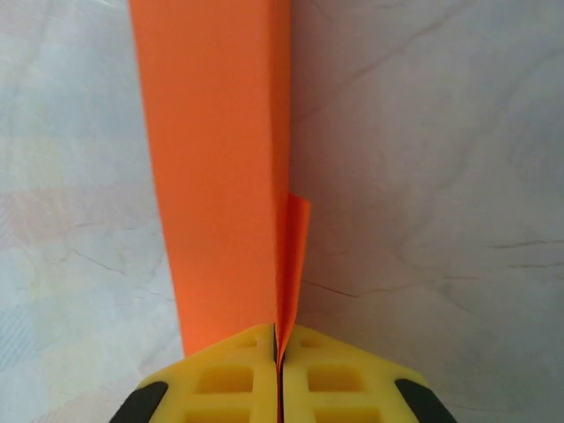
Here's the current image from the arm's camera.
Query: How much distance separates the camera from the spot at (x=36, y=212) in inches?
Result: 9.5 in
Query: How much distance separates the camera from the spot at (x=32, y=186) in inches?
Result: 9.5 in
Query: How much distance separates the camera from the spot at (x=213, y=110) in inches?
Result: 4.5 in
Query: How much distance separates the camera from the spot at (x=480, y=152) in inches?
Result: 2.8 in
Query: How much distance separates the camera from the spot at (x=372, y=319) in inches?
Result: 3.6 in
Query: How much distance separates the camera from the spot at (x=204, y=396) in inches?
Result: 2.3 in
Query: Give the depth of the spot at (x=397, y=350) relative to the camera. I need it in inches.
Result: 3.4 in
